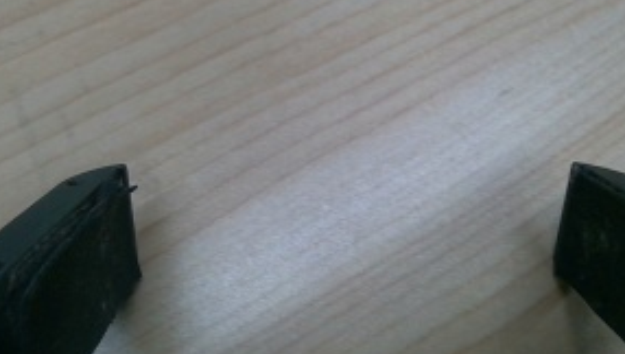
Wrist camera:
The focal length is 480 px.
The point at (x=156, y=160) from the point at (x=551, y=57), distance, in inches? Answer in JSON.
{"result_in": 3.9}

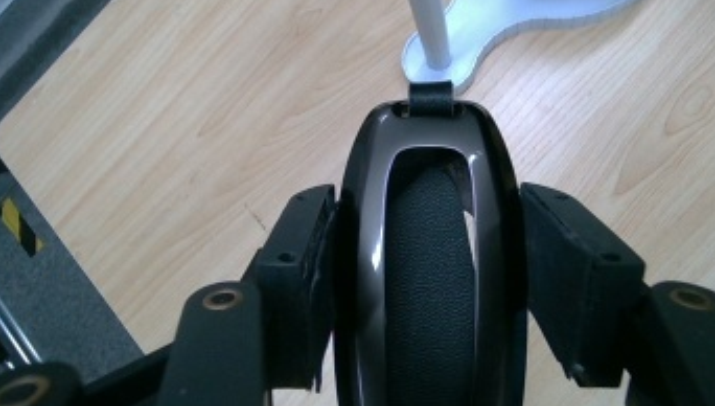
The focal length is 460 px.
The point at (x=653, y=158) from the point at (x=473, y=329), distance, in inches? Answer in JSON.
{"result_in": 11.4}

